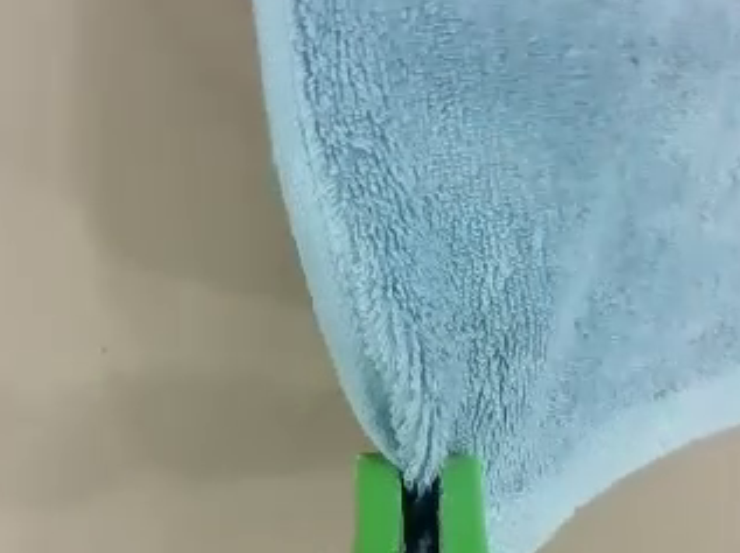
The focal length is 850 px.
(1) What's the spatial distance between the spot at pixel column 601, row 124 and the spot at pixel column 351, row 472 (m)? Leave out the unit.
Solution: 0.113
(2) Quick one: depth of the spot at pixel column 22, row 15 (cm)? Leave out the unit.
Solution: 16.7
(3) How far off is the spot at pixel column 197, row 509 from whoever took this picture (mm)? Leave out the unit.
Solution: 224
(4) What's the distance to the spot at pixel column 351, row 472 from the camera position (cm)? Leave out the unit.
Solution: 22.5
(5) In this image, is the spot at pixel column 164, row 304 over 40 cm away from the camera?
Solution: No
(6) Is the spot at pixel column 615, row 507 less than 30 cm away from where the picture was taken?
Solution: Yes
